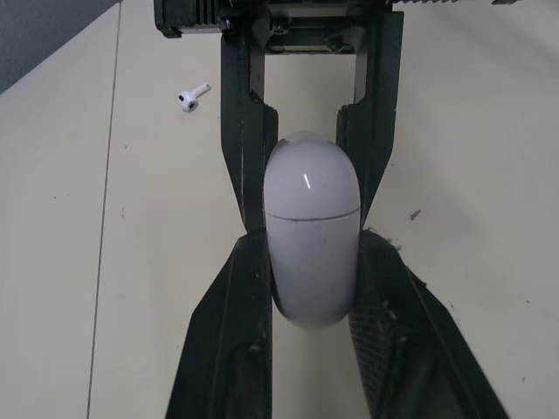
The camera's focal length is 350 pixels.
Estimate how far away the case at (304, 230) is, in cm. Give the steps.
Actual span: about 2.1 cm
Endpoints: (266, 230), (360, 230)
Span in pixels = 360 - 266 = 94 px
Distance = focal length * actual span / span in pixels = 350 * 2.1 / 94 = 7.8 cm
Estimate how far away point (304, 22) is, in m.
0.108
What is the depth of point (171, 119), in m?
0.302
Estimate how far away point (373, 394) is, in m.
0.069
